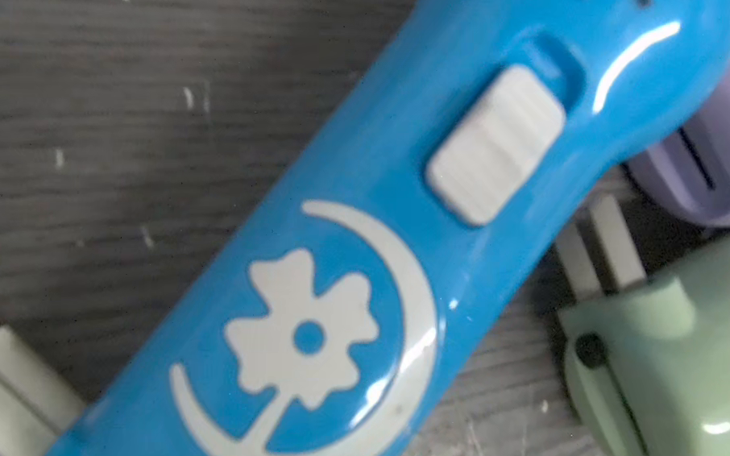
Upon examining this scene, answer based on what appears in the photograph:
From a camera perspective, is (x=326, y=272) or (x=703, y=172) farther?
(x=703, y=172)

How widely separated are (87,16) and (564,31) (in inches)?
2.64

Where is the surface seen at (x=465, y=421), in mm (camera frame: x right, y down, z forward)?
(20, 36, 104)

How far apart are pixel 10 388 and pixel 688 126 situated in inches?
4.69

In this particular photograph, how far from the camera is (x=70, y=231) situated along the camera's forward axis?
0.260 ft

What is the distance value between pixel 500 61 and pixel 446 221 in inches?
0.79

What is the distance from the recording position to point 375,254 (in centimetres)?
6.3

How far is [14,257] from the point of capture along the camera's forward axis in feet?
0.250

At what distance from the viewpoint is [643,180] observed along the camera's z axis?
119 mm

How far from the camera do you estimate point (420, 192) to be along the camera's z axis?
0.065 meters

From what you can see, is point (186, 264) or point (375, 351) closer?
point (375, 351)

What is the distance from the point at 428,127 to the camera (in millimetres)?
67

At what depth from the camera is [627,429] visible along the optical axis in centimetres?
9.8

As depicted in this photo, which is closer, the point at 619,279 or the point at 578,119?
the point at 578,119

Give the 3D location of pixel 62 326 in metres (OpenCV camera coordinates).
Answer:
(-0.044, 0.014, 0.078)

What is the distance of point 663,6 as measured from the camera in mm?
71
